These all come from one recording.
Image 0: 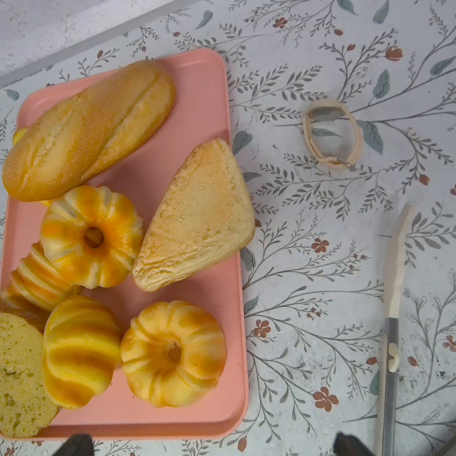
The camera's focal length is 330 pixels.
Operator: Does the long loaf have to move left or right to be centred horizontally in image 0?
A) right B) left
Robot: A
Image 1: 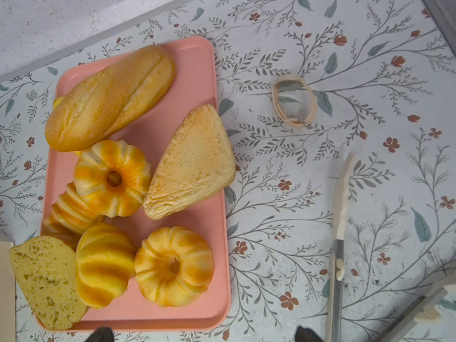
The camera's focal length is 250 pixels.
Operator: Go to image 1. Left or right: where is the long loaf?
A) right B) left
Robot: B
